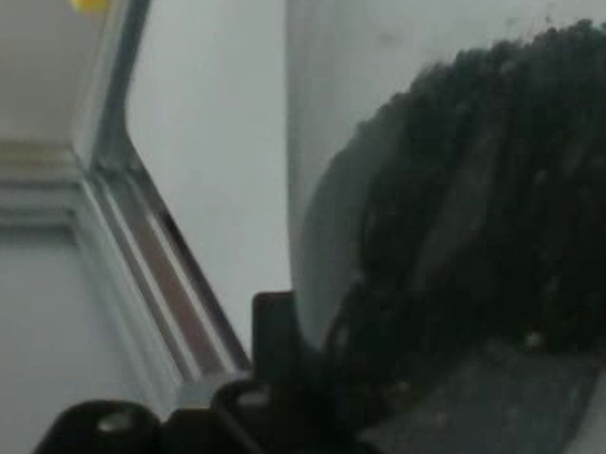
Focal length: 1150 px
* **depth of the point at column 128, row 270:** 37 inches.
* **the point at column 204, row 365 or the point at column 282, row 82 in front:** The point at column 282, row 82.
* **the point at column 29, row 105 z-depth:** 47 inches.
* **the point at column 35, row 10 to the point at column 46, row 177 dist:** 15 inches.
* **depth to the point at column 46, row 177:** 40 inches.
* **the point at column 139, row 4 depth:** 36 inches.
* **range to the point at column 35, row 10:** 52 inches.
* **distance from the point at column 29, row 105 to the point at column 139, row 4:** 13 inches.
